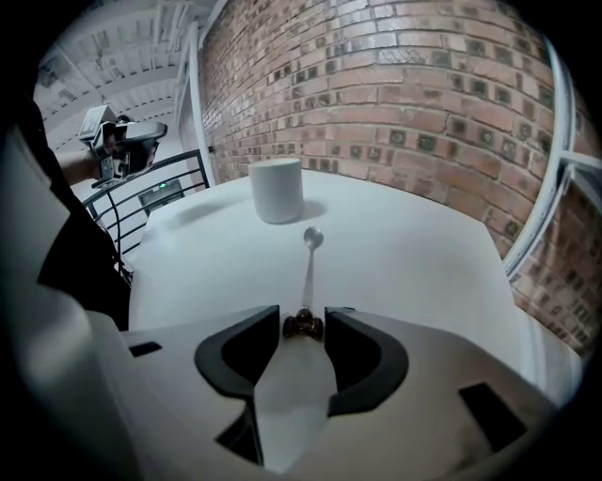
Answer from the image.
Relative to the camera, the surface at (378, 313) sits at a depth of 10 centimeters.
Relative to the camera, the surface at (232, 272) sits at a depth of 15 centimeters.
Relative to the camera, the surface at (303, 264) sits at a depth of 16 centimeters.
